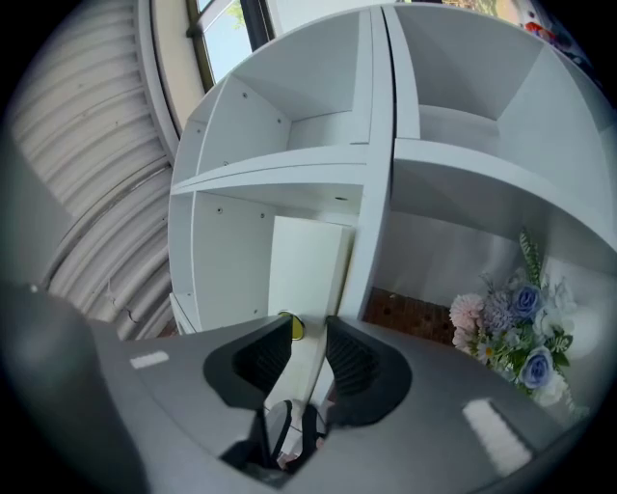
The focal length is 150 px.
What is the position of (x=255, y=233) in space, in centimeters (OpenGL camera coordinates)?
(-14.8, 3.4, -38.0)

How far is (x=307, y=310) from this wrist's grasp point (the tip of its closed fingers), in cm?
0.6

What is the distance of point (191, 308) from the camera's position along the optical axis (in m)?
0.398

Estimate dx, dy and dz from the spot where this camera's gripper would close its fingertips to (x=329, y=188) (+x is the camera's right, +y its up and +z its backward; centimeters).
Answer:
(2.3, 10.1, -1.1)

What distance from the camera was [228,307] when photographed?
1.125ft

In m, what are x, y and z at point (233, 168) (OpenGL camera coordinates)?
(-0.096, 0.097, -0.158)

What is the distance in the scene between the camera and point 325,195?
15.2cm

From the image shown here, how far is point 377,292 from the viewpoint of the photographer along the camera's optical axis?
773 mm

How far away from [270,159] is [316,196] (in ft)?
0.213

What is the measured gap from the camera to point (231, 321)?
36.1 centimetres

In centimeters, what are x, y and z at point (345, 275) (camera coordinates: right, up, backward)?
(2.6, -2.2, -10.4)

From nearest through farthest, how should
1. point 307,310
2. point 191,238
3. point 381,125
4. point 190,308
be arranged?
point 381,125 → point 307,310 → point 191,238 → point 190,308

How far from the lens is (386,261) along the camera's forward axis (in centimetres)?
68.0

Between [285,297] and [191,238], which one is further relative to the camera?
[191,238]

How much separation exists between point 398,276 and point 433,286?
191 millimetres

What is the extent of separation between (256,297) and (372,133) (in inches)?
18.76

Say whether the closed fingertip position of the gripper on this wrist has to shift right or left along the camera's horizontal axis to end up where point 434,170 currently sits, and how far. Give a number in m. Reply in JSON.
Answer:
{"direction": "right", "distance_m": 0.088}

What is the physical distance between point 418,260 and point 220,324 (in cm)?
80.1

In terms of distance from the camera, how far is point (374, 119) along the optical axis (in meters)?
0.076

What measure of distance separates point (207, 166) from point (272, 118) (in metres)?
0.232

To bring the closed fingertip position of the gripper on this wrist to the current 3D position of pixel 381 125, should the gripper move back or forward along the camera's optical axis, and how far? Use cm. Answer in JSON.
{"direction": "back", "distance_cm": 3.2}

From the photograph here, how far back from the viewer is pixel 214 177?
0.187m

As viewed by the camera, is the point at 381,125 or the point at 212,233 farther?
the point at 212,233

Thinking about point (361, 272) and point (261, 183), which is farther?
point (261, 183)

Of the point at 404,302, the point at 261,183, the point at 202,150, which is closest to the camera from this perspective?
the point at 261,183

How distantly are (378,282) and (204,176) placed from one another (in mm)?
865

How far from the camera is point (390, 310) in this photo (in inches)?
26.93
